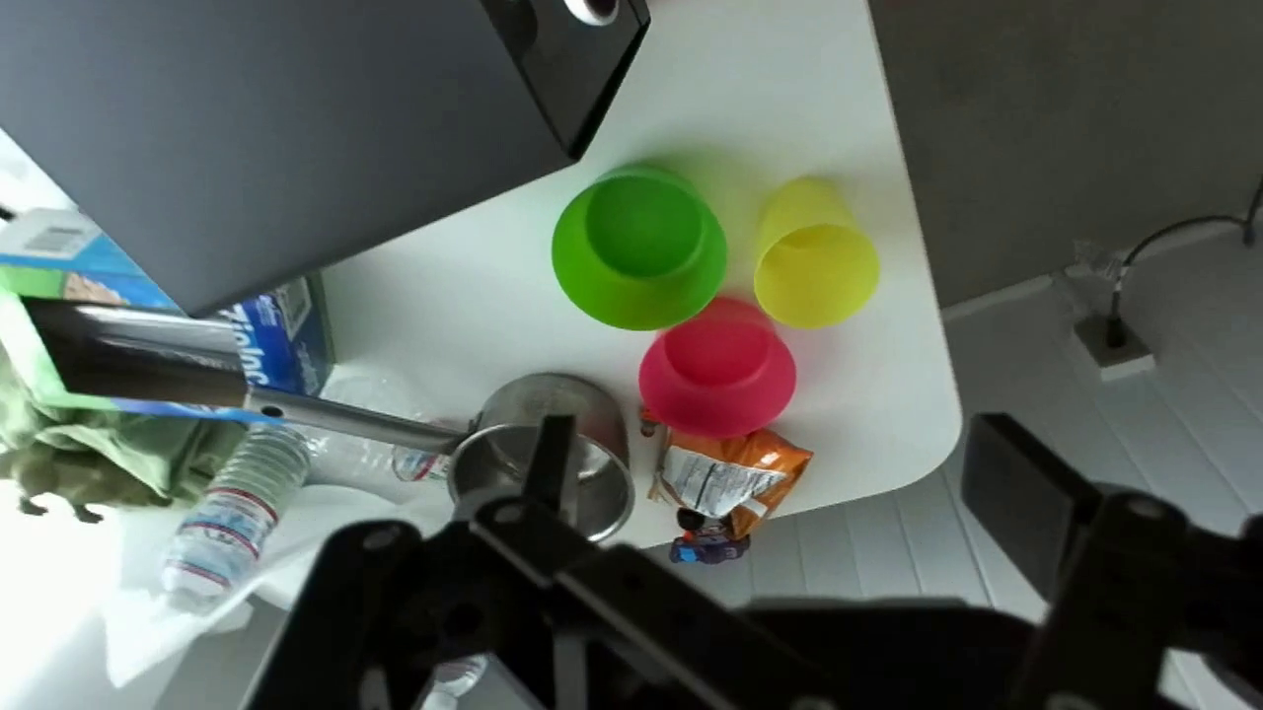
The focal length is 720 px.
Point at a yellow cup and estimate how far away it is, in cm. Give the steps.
Pixel: (817, 267)
Opposite edges: (767, 200), (845, 319)
Apparent size = √((845 - 767)² + (319 - 200)²) = 142 px
True size ≈ 9.7 cm
Depth = focal length · true size / apparent size = 720 · 9.7 / 142 = 49.2 cm
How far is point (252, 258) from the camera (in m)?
0.327
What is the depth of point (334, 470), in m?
0.658
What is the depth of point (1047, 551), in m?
0.130
